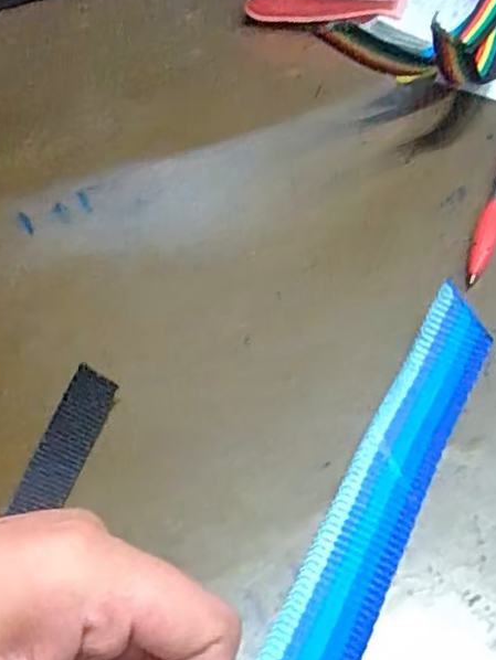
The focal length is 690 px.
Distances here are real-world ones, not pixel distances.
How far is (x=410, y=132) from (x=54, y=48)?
29.7 centimetres

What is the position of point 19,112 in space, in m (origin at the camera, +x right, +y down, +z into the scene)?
(-0.187, -0.179, 0.551)

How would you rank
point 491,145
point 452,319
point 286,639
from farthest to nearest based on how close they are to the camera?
point 491,145 > point 452,319 > point 286,639

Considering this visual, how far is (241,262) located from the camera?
30.4 cm

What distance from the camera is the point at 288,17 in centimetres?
41.2

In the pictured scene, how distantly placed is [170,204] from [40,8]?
24.8cm

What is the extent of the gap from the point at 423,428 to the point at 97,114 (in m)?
0.444

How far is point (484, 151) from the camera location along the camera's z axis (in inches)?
13.46

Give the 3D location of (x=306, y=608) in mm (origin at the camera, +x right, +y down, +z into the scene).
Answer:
(17, 80, 200)

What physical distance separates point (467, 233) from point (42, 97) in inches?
15.11

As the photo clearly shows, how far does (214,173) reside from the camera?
0.321 m

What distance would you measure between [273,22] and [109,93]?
198 millimetres

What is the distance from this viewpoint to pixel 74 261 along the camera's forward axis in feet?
0.996

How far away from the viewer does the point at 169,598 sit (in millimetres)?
157

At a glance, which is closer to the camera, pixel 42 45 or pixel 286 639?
pixel 286 639

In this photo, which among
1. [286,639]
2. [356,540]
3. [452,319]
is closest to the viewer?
[286,639]

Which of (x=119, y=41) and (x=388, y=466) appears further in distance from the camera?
(x=119, y=41)

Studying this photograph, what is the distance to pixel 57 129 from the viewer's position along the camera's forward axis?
576mm

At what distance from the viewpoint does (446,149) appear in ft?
1.140

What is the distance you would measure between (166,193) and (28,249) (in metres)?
0.069

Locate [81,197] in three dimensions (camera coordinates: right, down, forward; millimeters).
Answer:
(-79, -63, 320)

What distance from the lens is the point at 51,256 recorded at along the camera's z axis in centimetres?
30.7

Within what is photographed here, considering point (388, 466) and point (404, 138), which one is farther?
point (404, 138)
